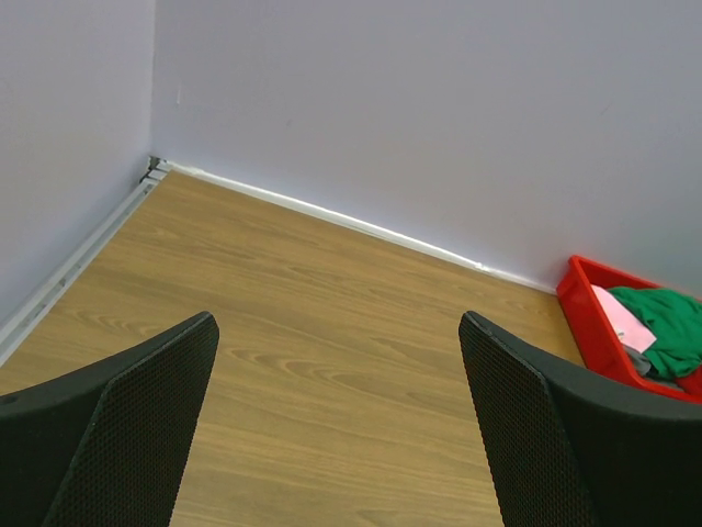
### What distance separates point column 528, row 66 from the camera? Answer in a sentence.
Seen from the camera, point column 528, row 66 lies at a depth of 60.2 centimeters.

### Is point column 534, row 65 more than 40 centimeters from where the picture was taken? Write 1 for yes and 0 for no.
1

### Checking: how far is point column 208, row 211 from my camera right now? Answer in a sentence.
Point column 208, row 211 has a depth from the camera of 65.4 centimeters.

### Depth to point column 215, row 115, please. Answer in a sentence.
Point column 215, row 115 appears at a camera distance of 67.8 centimeters.

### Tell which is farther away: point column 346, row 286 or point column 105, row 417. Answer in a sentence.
Between point column 346, row 286 and point column 105, row 417, the greater distance from the camera belongs to point column 346, row 286.

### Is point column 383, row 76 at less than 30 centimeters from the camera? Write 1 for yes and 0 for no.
0

